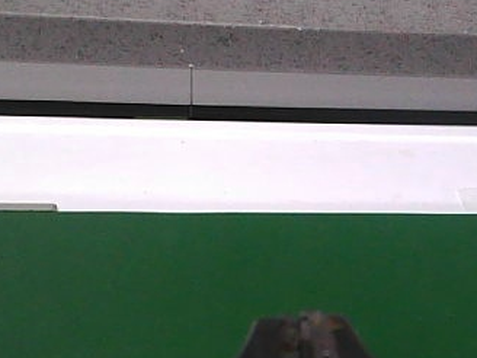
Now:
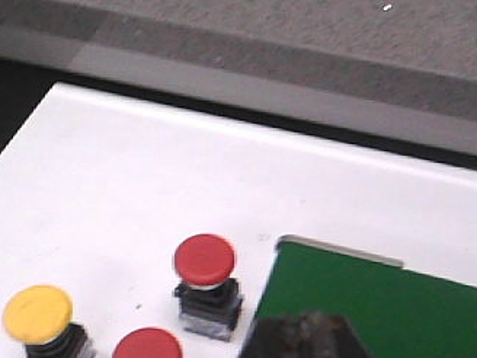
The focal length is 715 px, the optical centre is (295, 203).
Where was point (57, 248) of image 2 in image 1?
out of view
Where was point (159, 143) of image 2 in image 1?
out of view
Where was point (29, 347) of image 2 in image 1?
out of view
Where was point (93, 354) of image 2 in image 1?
out of view
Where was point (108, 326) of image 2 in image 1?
out of view
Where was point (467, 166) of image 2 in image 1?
[142, 114]
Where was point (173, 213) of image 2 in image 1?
out of view
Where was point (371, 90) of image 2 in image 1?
[15, 47]
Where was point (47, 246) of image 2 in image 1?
out of view
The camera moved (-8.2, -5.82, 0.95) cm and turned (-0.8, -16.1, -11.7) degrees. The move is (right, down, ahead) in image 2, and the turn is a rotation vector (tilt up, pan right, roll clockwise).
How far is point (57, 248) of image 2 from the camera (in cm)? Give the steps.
Match in image 1: out of view, so can't triangulate
Depth by eye ~ 52.5 cm
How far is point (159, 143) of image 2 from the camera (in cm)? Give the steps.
Match in image 1: out of view, so can't triangulate
Depth by eye ~ 59.6 cm
